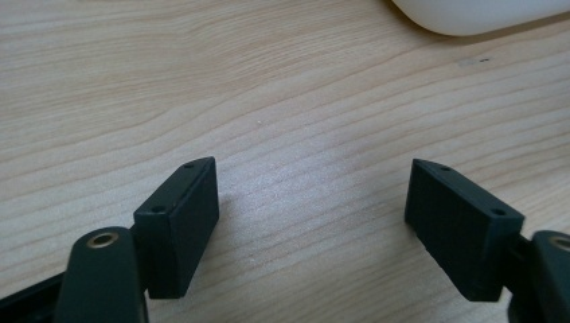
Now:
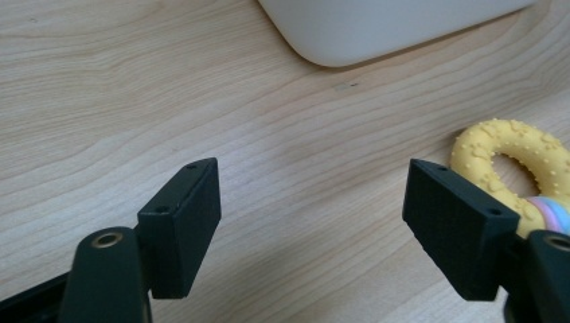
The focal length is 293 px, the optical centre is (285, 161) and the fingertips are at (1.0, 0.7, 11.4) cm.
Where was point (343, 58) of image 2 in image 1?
[469, 25]
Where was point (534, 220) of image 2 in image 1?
out of view
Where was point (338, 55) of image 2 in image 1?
[462, 22]
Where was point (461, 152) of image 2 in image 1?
out of view
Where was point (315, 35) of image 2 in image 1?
out of view
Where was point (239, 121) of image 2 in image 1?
[340, 96]
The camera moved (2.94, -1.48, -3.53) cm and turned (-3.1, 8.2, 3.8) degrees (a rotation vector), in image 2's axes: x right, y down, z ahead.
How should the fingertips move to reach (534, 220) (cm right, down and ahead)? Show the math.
Match in image 1: out of view, so can't triangulate
Estimated depth ≈ 13.6 cm
Right of the camera = (x − centre x) × depth / focal length = (534 − 285) × 13.6 / 293 = 11.6 cm
Down from the camera = (y − centre y) × depth / focal length = (220 − 161) × 13.6 / 293 = 2.7 cm
From the fingertips = (right, down, depth) − fingertips = (11.6, 2.7, 13.6) − (1.0, 0.7, 11.4) = (10.6, 2.0, 2.2) cm
Between the fingers? no
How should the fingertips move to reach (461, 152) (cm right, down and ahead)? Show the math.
Match in image 1: out of view, so can't triangulate
Estimated depth ≈ 15.5 cm
Right of the camera = (x − centre x) × depth / focal length = (461 − 285) × 15.5 / 293 = 9.3 cm
Down from the camera = (y − centre y) × depth / focal length = (152 − 161) × 15.5 / 293 = -0.5 cm
From the fingertips = (right, down, depth) − fingertips = (9.3, -0.5, 15.5) − (1.0, 0.7, 11.4) = (8.3, -1.2, 4.1) cm
Between the fingers? no
